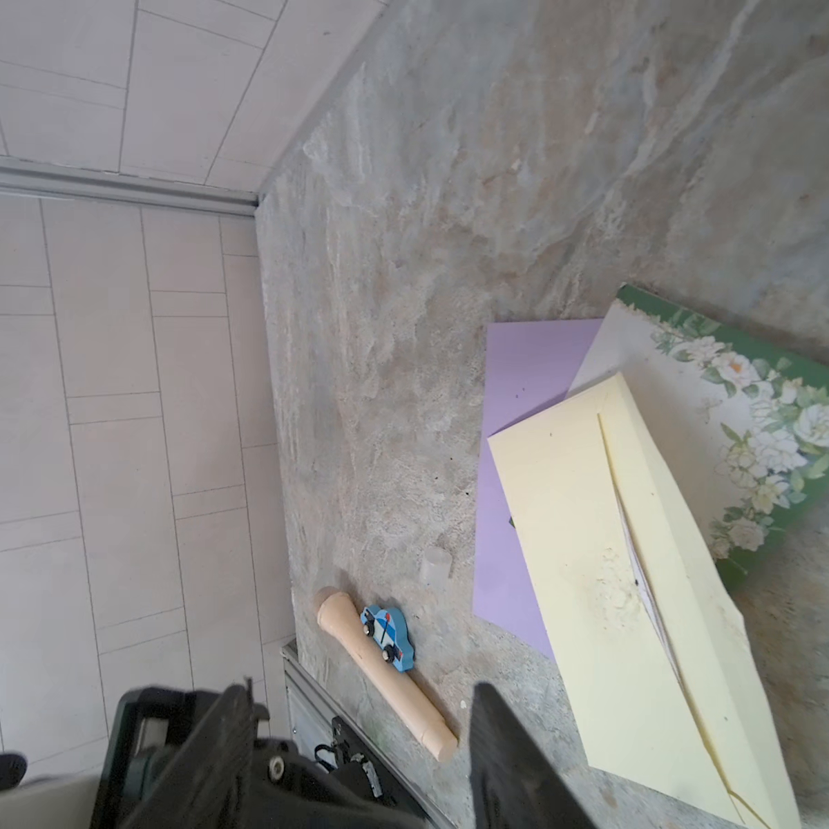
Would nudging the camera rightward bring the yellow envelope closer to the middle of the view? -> yes
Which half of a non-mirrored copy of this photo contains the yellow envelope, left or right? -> right
